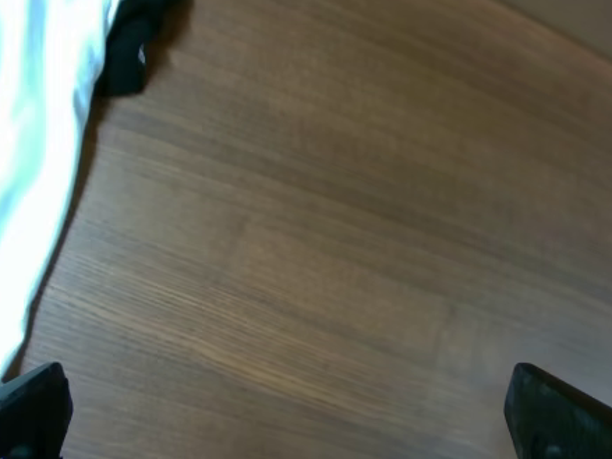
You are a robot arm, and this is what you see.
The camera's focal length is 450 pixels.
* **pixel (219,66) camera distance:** 13 in
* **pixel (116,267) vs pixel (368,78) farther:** pixel (368,78)
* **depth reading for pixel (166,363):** 11 in
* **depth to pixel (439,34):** 15 in
